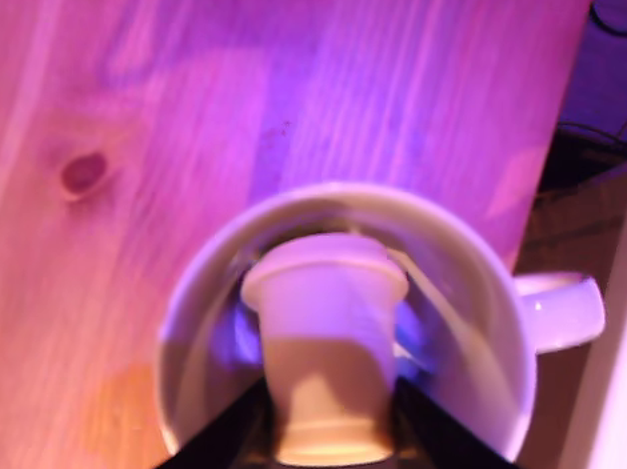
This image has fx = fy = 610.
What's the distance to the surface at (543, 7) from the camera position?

Somewhere near 21.0 cm.

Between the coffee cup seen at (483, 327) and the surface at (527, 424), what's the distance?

Around 2.4 cm, point to point.

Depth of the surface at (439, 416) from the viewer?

10.8 cm from the camera.

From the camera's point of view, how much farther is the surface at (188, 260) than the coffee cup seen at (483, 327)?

About 6.3 cm.

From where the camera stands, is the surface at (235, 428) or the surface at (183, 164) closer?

That would be the surface at (235, 428).

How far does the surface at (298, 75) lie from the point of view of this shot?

About 20.6 cm from the camera.

